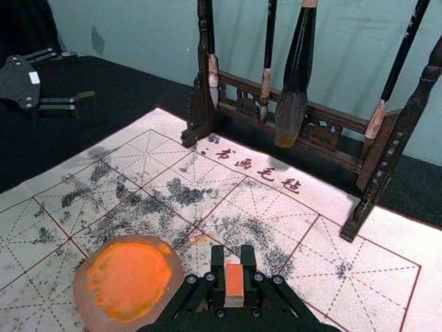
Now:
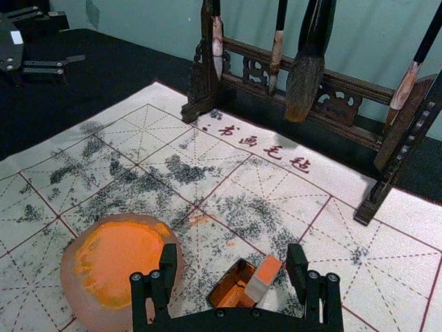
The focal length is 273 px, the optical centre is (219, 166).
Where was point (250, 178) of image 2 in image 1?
[245, 199]
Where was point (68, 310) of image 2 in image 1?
[81, 325]
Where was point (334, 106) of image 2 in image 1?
[319, 133]
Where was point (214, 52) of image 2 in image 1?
[210, 84]
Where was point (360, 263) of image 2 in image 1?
[344, 277]
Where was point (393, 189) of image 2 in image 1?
[375, 207]
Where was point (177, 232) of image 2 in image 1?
[178, 250]
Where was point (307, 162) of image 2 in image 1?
[298, 183]
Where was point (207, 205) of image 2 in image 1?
[206, 225]
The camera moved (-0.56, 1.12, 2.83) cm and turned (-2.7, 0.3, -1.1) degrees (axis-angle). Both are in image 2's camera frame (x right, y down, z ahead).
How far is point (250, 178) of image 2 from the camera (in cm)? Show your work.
Same point in image 1: (245, 199)
Lens distortion: small
With the camera's turn undone = (245, 199) rotated by (2.7, -0.3, 1.1) degrees = (243, 186)
Shift in y = 186 − 178 = 8 px, too small to triangulate
Estimated depth ≈ 30.0 cm
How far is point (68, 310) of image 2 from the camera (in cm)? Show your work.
Same point in image 1: (81, 325)
Lens distortion: small
With the camera's turn undone = (81, 325) rotated by (2.7, -0.3, 1.1) degrees = (80, 306)
Shift in x = 80 − 68 = 12 px
Pixels from centre = 80 − 219 = -139 px
Depth = (focal length × move right − pixels from centre × move ahead) ÷ shift = (273 × (-0.56) − (-139) × 2.83) ÷ 12 = (-152.88 − (-393.37)) ÷ 12 = 240.49 ÷ 12 = 20.0 cm
